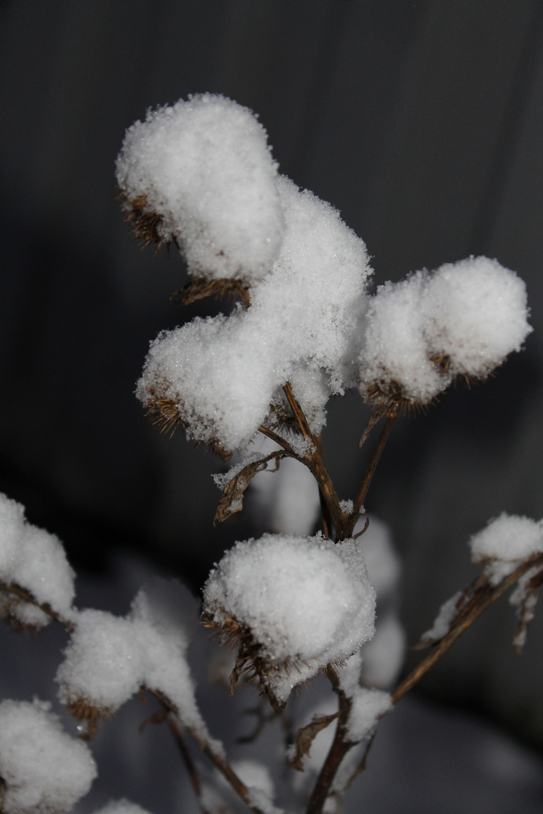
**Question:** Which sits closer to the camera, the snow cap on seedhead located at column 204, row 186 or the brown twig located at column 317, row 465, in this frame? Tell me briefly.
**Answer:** the snow cap on seedhead

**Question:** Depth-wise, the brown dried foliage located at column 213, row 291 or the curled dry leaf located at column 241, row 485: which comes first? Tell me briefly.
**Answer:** The brown dried foliage is closest.

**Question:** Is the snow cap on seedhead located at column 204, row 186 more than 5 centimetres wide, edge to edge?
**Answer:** no

